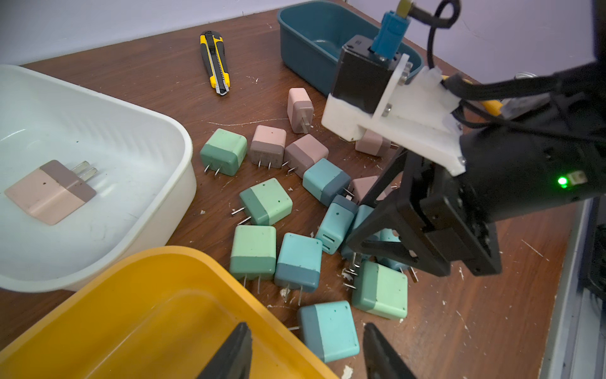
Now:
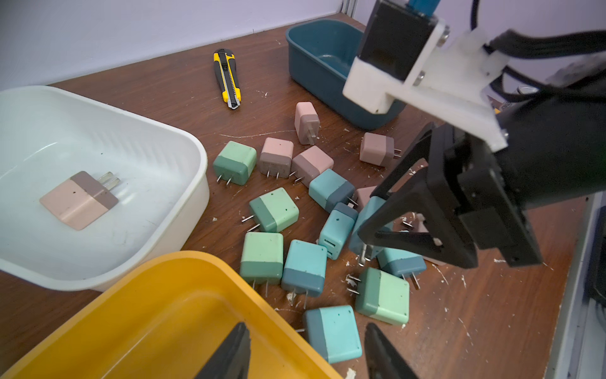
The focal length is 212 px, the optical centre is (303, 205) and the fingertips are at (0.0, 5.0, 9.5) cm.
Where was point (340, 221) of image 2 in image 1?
[339, 215]
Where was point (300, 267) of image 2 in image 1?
[295, 262]
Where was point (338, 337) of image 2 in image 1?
[335, 334]
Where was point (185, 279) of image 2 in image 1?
[171, 277]
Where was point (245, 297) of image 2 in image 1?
[235, 295]
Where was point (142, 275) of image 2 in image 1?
[122, 272]
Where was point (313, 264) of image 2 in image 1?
[308, 259]
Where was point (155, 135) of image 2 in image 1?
[136, 122]
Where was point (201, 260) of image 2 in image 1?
[188, 257]
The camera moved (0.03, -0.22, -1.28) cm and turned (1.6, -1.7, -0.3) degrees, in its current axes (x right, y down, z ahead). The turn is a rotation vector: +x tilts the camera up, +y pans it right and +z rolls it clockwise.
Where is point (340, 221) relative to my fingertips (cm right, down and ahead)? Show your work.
Same point in image 1: (339, 215)
Lens distortion: small
Corrected for the turn = (339, 215) rotated by (-1.6, 1.7, 0.3) degrees = (346, 221)
Parallax in x = 346 - 340 = 6 px, too small to triangulate
Depth by eye: about 22.6 cm
Right of the camera: about 3.9 cm
Down from the camera: about 1.5 cm
Offset = (right, down, depth) - fingertips = (3.9, 1.5, 22.6) - (0.0, 5.0, 9.5) = (3.9, -3.5, 13.1) cm
Between the fingers? no
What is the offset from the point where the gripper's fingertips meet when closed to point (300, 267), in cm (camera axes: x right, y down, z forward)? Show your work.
Same point in image 1: (295, 262)
Lens distortion: small
Corrected for the turn = (295, 262) rotated by (-1.6, 1.7, 0.3) degrees = (301, 268)
Parallax in x = 301 - 300 = 1 px, too small to triangulate
Depth by eye: about 21.0 cm
Right of the camera: about -0.2 cm
Down from the camera: about 5.6 cm
Offset = (right, down, depth) - fingertips = (-0.2, 5.6, 21.0) - (0.0, 5.0, 9.5) = (-0.2, 0.6, 11.5) cm
Between the fingers? no
